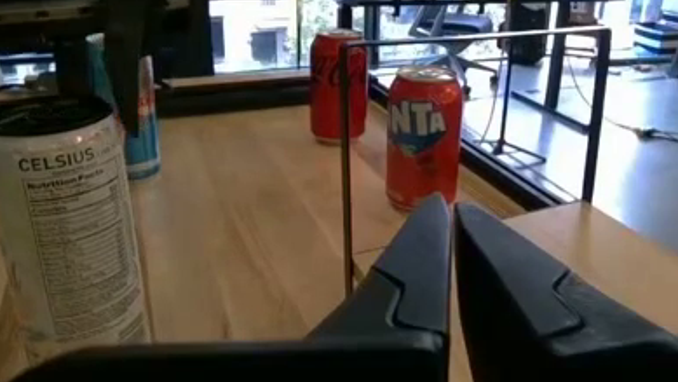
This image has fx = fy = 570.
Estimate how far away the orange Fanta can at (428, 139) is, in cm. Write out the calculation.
Physical span ≈ 6.2 cm
Edges: (388, 138), (459, 140)
Apparent span = sqrt((459 - 388)^2 + (140 - 138)^2) = 71 px
Depth = focal length * physical span / apparent span = 570 * 6.2 / 71 = 49.8 cm
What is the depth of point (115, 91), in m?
0.278
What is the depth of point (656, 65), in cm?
484.5
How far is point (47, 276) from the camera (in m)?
0.253
